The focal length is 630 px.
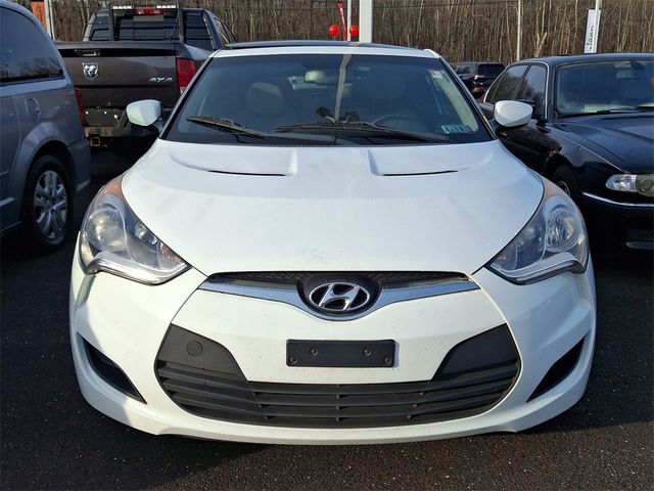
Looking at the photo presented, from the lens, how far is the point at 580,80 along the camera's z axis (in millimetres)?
5512

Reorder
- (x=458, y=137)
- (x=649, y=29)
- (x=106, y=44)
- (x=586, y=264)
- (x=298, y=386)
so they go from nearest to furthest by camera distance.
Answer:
(x=298, y=386) < (x=586, y=264) < (x=458, y=137) < (x=106, y=44) < (x=649, y=29)

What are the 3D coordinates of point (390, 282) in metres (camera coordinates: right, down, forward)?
(0.20, 0.12, 2.00)

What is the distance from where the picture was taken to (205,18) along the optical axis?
9.28 meters

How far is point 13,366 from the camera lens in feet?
9.91

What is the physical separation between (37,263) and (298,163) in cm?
279

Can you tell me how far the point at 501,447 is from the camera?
7.83ft

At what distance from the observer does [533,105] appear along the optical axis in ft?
18.2

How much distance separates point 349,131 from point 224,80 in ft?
2.81

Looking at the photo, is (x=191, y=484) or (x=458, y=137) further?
(x=458, y=137)

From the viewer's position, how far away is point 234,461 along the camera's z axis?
2.30 meters

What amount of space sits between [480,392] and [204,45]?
8370 millimetres

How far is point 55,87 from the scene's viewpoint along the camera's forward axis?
15.7 feet

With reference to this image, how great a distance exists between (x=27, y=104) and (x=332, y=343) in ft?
11.4

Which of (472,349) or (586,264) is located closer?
(472,349)

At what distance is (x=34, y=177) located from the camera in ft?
14.6

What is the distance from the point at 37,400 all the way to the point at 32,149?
7.44 ft

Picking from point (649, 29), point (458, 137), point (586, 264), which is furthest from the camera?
point (649, 29)

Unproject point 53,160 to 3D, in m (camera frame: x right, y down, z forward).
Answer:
(-2.06, -0.64, 4.74)

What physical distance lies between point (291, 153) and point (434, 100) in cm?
103

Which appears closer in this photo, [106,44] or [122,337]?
[122,337]

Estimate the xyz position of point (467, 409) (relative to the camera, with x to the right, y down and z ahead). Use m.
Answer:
(0.46, 0.53, 2.04)

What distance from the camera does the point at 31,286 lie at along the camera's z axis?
4.09 m
